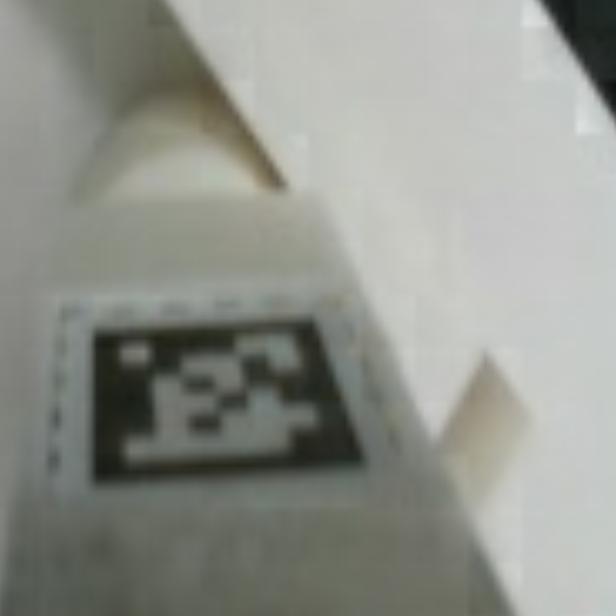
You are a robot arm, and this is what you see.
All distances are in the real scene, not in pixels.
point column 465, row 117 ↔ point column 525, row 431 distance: 23 mm.
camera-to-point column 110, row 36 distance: 145 mm.
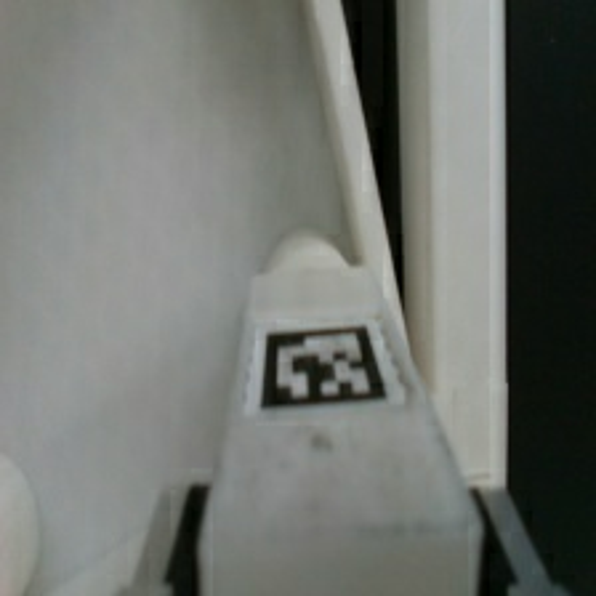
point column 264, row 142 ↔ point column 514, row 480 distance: 110 mm.
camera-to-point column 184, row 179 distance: 133 mm.
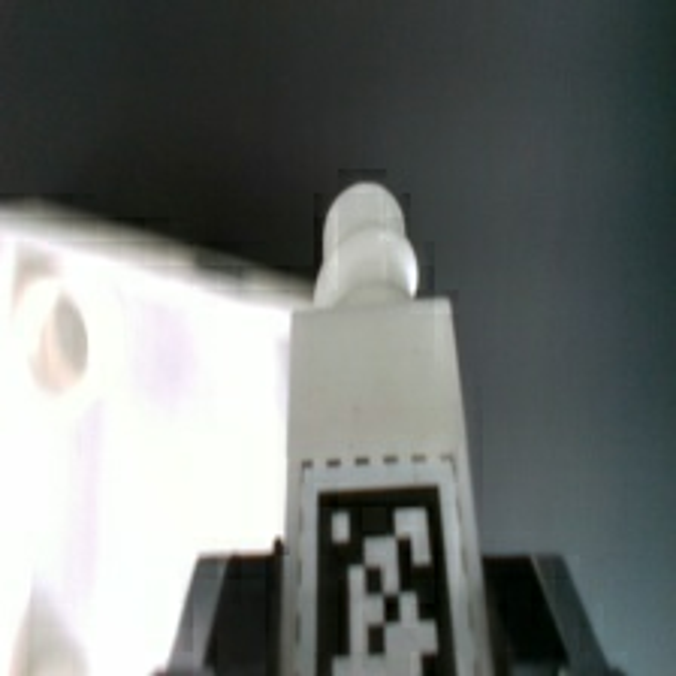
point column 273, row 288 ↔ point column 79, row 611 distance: 128 mm.
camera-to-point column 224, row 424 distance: 223 mm.
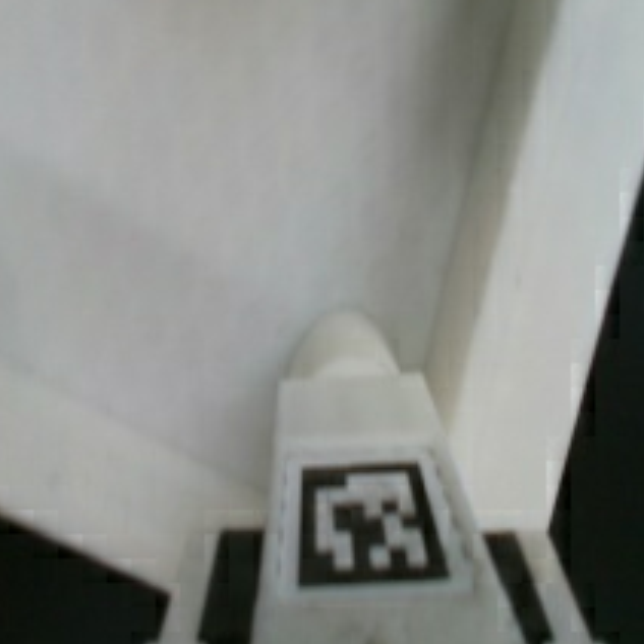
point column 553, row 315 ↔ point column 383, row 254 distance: 42 mm.
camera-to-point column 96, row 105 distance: 120 mm.
